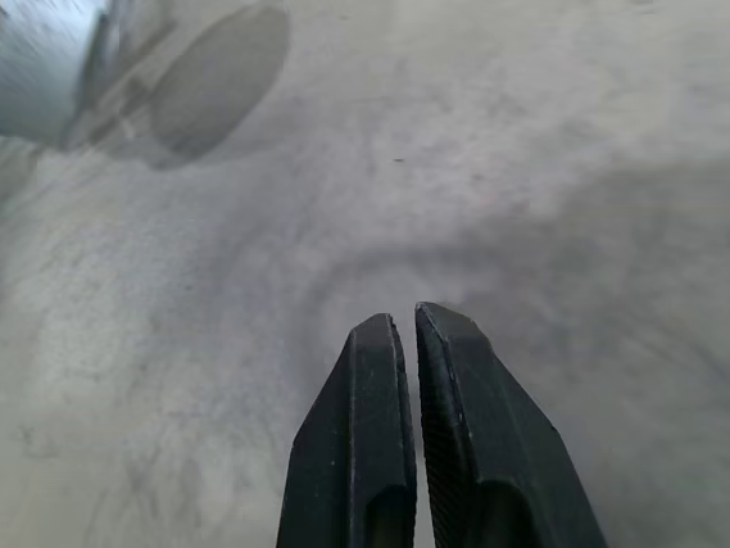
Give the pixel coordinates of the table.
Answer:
(572, 139)

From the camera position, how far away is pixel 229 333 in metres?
0.138

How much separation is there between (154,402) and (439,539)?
9.2 centimetres

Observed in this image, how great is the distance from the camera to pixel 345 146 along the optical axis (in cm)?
15.7

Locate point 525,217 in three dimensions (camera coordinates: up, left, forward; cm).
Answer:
(1.3, -3.8, 12.0)

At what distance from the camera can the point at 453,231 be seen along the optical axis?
126 millimetres

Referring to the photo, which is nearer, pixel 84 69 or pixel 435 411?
pixel 435 411

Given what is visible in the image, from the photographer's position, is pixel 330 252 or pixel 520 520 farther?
pixel 330 252

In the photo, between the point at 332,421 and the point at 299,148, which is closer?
the point at 332,421

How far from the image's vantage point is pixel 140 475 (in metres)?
0.126

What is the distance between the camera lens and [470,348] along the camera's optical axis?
0.265 feet

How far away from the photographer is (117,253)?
17.8 cm

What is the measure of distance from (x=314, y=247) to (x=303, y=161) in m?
0.036

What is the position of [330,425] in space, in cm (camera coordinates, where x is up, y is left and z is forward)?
(-2.0, 0.5, 6.7)

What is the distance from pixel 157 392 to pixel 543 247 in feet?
0.352

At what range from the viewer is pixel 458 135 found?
141 mm

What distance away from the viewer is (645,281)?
0.101 meters
